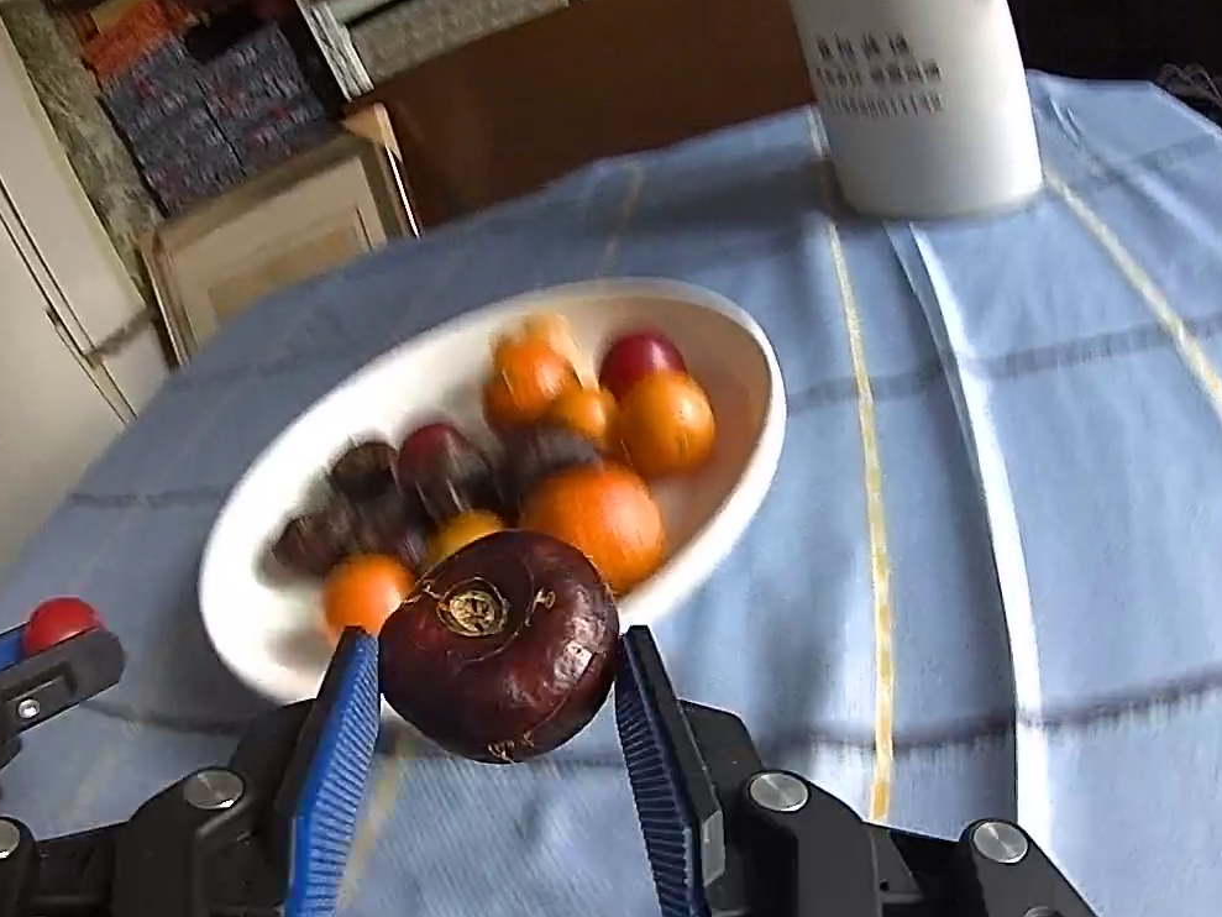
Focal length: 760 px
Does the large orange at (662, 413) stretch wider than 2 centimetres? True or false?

True.

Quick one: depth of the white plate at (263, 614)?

Looks like 30.2 centimetres.

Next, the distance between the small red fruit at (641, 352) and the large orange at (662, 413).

Around 4.4 centimetres, point to point.

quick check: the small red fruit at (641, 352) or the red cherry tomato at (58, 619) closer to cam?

The red cherry tomato, I think.

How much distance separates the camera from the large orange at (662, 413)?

27.3 centimetres, roughly.

